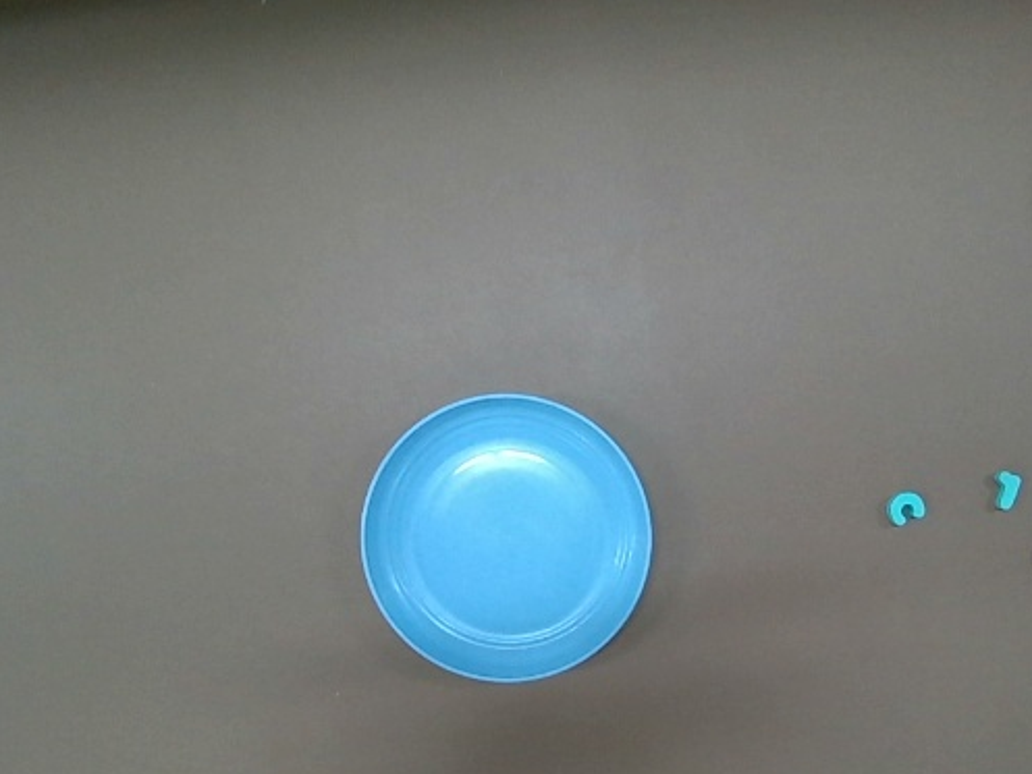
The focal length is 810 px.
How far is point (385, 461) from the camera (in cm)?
54.2
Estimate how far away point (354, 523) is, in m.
0.571
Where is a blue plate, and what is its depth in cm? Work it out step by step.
Pixel: (505, 526)
Opposite edges: (362, 538), (650, 538)
Apparent span = 650 - 362 = 288 px
Physical span ≈ 19.8 cm
Depth = focal length · physical span / apparent span = 810 · 19.8 / 288 = 55.7 cm
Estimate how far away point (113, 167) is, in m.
0.549
